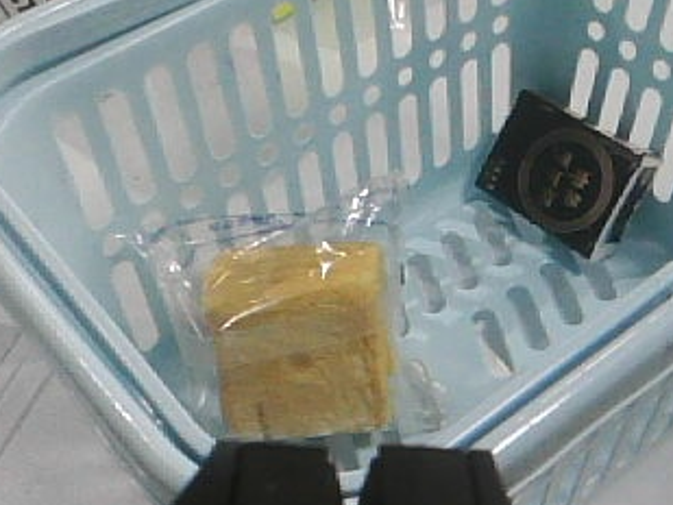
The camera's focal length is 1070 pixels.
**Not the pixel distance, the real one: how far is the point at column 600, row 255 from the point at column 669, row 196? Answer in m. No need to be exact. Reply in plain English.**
About 0.04 meters.

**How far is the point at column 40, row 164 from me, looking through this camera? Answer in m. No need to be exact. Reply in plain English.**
Depth: 0.38 meters.

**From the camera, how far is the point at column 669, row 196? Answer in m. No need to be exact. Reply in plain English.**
Roughly 0.50 meters from the viewpoint.

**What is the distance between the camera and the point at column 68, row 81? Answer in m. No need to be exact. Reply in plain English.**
Roughly 0.37 meters from the viewpoint.

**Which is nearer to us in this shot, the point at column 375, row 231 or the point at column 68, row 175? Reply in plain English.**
The point at column 68, row 175 is nearer the lens.

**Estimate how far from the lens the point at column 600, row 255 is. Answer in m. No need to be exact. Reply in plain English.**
About 0.50 meters from the camera.

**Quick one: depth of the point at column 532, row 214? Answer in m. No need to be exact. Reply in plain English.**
It's roughly 0.51 meters from the lens.

